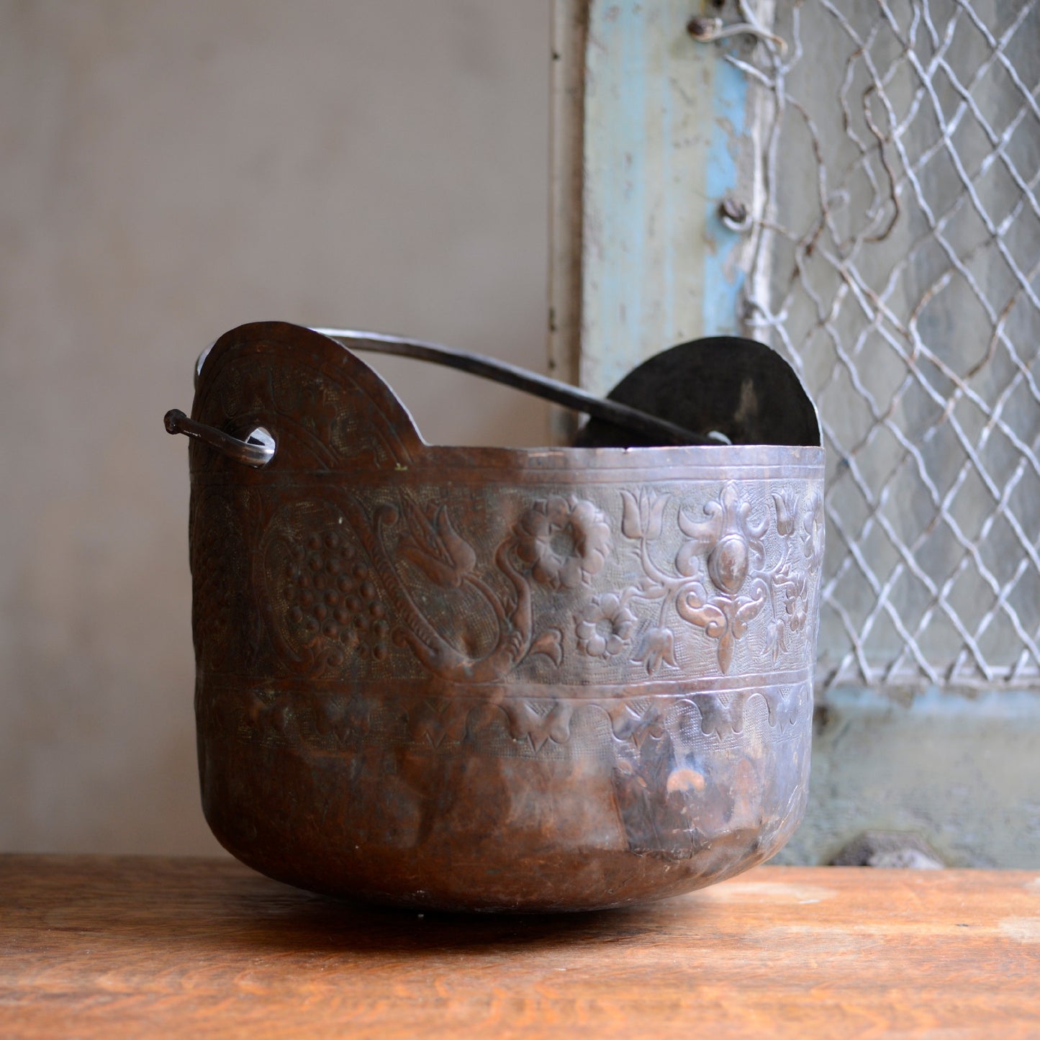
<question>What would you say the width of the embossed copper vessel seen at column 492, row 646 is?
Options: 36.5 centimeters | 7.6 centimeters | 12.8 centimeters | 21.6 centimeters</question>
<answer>21.6 centimeters</answer>
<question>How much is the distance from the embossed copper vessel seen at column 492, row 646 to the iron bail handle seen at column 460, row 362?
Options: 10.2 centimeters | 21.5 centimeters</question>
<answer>21.5 centimeters</answer>
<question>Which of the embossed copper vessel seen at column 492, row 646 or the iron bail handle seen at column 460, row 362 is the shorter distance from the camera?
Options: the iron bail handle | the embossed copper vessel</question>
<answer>the embossed copper vessel</answer>
